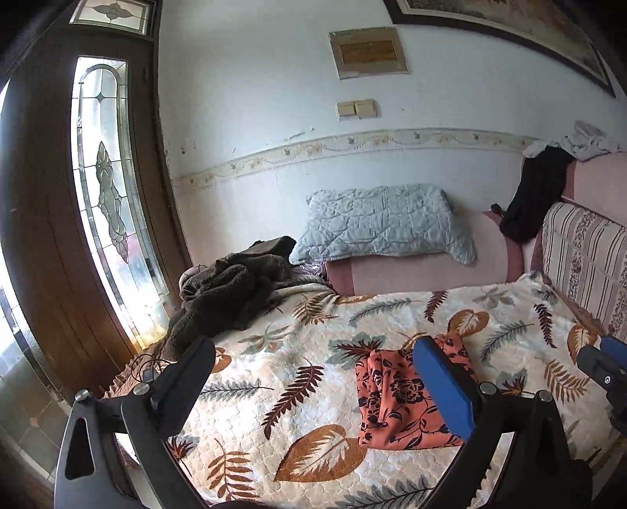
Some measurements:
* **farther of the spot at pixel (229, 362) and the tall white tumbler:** no tall white tumbler in this image
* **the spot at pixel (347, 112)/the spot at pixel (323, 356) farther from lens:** the spot at pixel (347, 112)
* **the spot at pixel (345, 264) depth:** 33.9 inches
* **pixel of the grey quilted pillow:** (380, 227)
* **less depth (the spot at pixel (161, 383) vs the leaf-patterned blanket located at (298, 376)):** the spot at pixel (161, 383)
